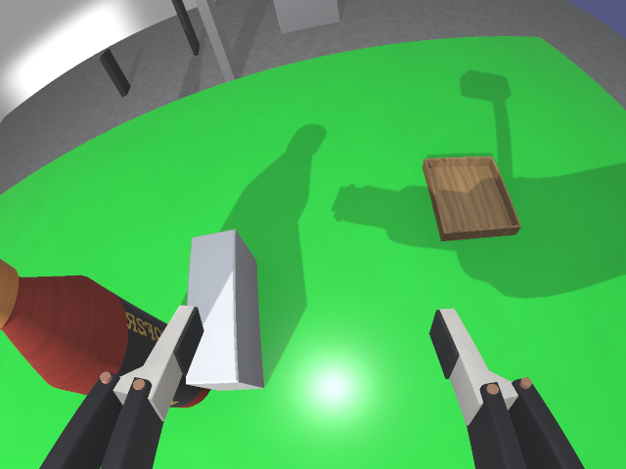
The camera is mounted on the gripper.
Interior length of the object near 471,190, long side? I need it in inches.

3.2

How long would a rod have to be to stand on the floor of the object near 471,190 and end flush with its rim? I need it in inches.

0.5

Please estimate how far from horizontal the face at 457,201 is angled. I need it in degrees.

0

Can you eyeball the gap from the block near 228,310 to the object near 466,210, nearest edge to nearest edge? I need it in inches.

6.3

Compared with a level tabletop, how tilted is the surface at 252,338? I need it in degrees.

90

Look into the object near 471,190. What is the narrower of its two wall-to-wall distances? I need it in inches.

2.8

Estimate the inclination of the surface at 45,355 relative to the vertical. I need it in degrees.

27

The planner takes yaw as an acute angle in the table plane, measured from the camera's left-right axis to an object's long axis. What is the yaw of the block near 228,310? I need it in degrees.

83

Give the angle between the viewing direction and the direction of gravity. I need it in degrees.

32

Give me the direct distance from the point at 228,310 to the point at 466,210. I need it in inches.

8.6

